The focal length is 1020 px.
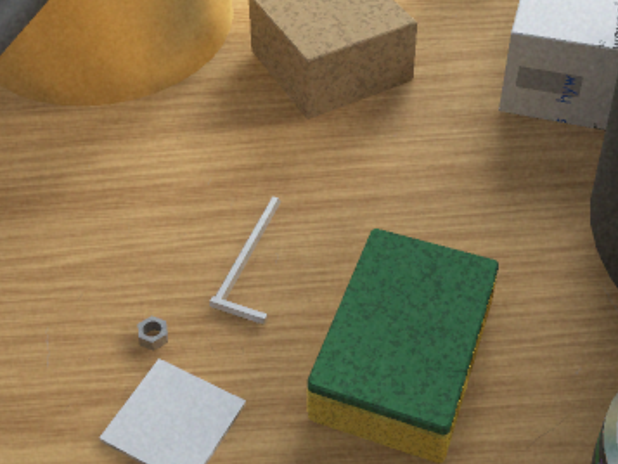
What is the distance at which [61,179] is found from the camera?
0.538 meters

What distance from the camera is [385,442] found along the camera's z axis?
1.411 ft

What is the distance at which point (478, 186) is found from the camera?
532 millimetres

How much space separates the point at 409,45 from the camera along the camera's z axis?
0.566m
